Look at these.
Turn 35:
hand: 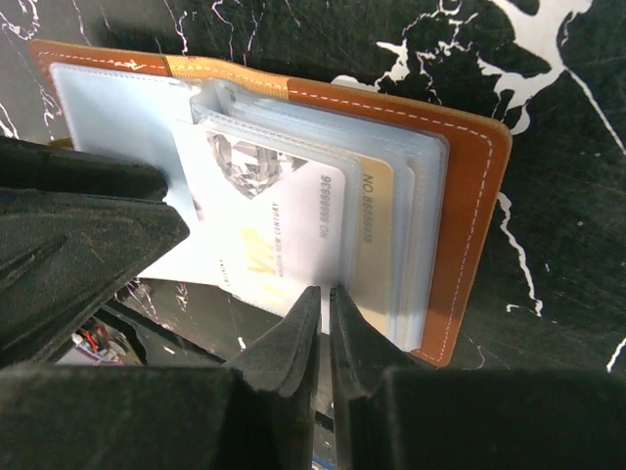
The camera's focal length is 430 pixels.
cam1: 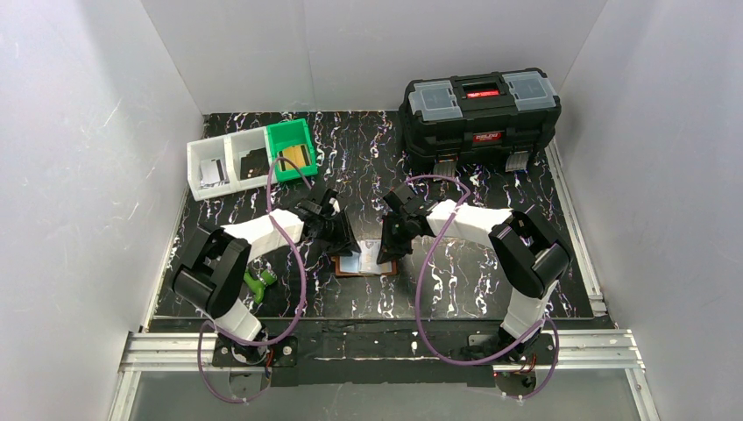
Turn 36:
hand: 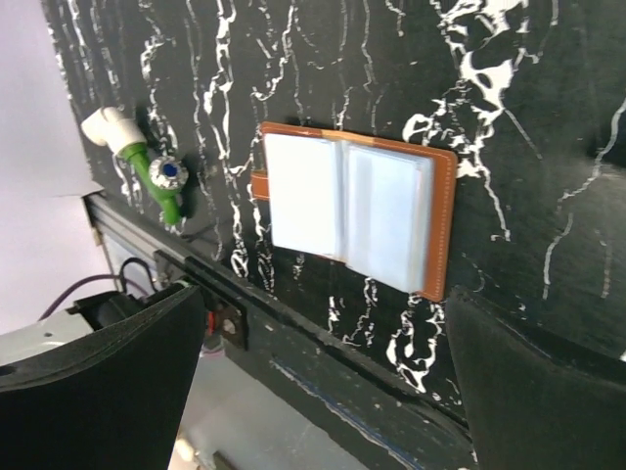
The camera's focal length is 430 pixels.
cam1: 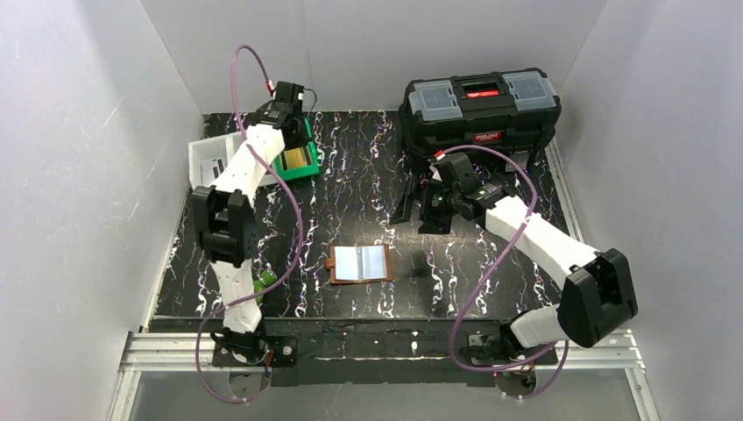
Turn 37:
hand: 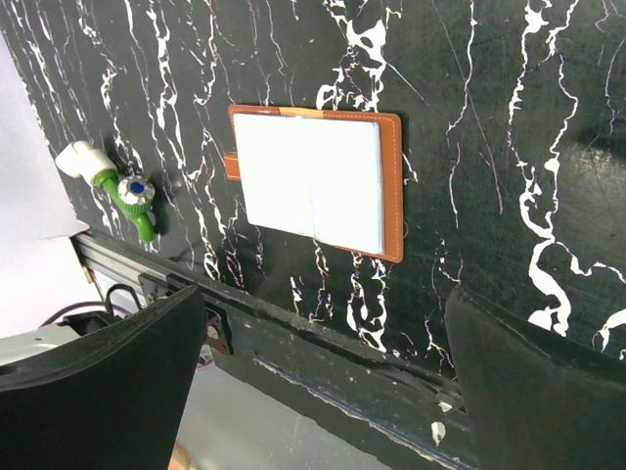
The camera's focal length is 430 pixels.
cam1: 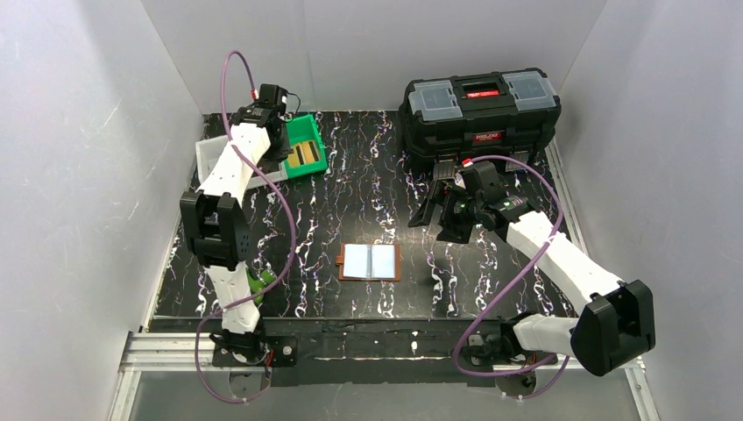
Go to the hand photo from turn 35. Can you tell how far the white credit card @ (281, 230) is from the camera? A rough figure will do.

14 centimeters

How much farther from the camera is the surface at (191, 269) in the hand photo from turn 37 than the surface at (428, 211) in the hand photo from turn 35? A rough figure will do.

42 centimeters

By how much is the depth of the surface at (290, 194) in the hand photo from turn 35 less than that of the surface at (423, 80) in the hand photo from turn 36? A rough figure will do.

12 centimeters

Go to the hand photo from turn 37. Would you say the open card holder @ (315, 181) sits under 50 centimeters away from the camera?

yes

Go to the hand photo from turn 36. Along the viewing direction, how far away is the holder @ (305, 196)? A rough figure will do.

32 centimeters

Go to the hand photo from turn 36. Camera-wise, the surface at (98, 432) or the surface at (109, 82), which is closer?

the surface at (98, 432)

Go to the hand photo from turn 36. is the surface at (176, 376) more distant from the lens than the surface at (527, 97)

no

